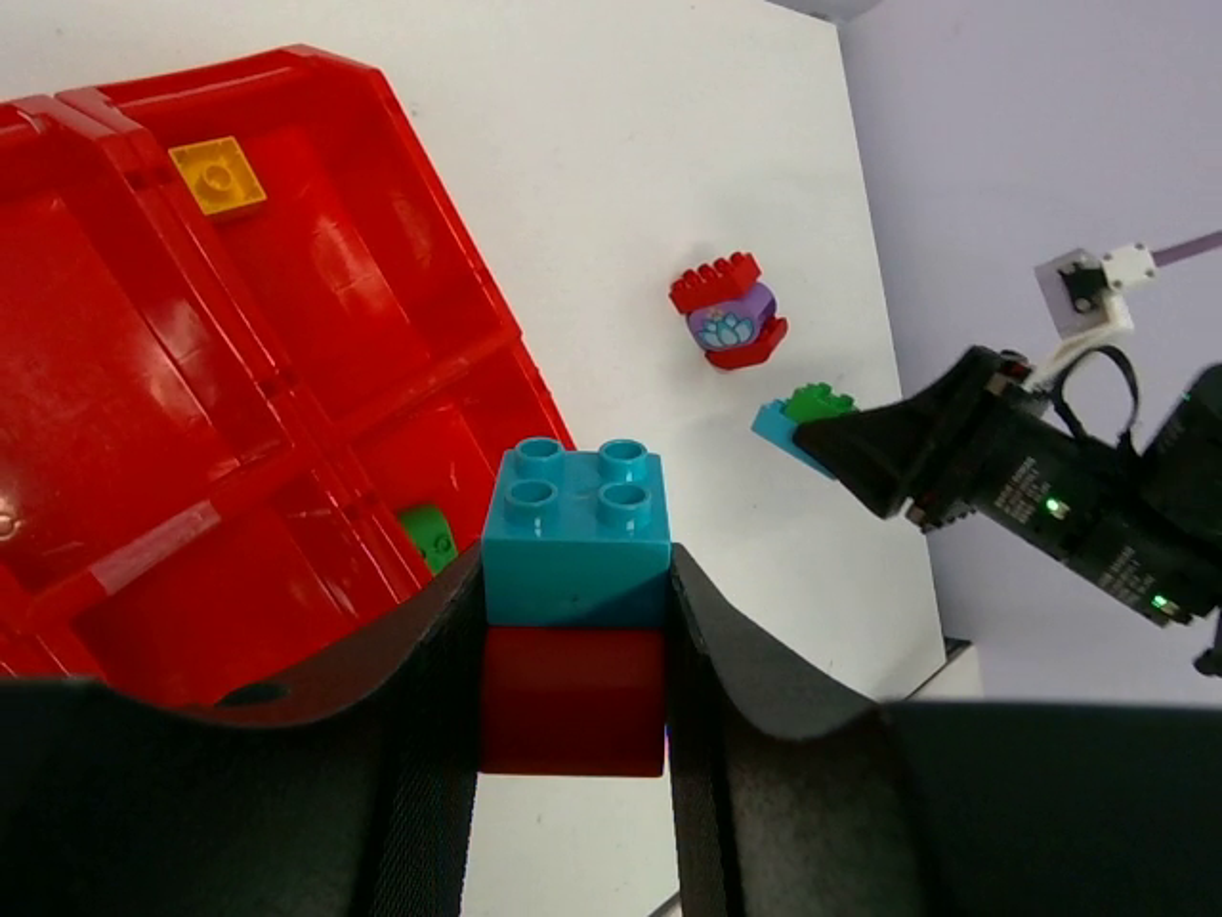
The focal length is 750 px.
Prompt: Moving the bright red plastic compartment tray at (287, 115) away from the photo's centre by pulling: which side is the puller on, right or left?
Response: Left

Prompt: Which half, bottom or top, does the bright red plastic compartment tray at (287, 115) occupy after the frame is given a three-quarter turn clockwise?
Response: Bottom

